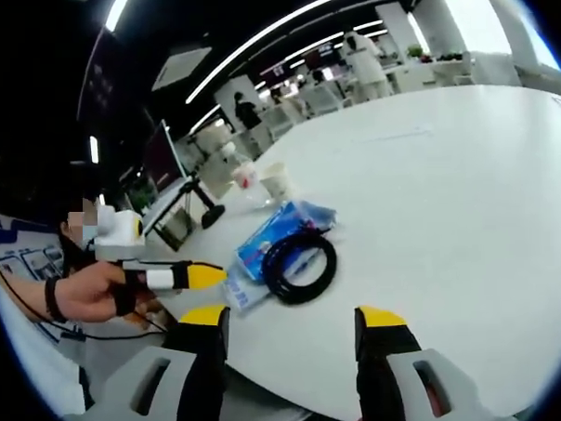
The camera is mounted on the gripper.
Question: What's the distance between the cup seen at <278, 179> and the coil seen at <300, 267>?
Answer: ~7.7 in.

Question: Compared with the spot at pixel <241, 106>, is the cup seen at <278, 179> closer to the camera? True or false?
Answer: True.

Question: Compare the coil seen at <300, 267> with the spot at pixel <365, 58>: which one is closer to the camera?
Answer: The coil seen at <300, 267>.

